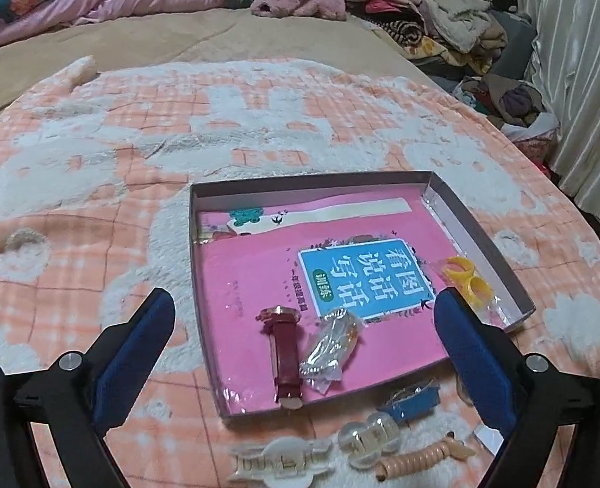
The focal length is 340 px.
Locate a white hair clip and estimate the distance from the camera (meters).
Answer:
[282,459], 0.178 meters

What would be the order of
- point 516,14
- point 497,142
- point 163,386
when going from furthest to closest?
point 516,14 > point 497,142 > point 163,386

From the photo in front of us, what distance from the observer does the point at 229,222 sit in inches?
13.48

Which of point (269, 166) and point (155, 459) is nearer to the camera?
point (155, 459)

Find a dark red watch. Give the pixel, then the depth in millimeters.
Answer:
(285, 353), 211 millimeters

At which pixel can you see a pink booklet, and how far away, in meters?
(248, 271), 0.305 meters

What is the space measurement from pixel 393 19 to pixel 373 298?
1.546 metres

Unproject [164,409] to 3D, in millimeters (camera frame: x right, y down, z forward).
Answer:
(-97, 123, 209)

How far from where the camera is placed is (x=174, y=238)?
0.316 meters

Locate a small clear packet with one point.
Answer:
(331, 345)

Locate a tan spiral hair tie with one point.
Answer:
(416, 456)

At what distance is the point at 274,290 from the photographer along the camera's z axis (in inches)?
11.66

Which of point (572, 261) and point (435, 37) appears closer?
point (572, 261)

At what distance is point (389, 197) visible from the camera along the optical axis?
0.406 metres

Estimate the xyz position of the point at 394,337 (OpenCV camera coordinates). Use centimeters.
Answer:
(8.2, 8.4, 28.0)

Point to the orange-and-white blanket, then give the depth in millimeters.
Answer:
(86,183), 339 millimeters

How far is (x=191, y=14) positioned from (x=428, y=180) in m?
1.163

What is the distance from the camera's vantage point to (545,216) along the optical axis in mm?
438

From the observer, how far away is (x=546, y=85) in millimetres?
1317

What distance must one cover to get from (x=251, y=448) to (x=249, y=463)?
0.028m

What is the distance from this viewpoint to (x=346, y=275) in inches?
12.44

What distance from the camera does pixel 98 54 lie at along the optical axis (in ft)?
2.209

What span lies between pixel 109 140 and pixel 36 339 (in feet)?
0.990
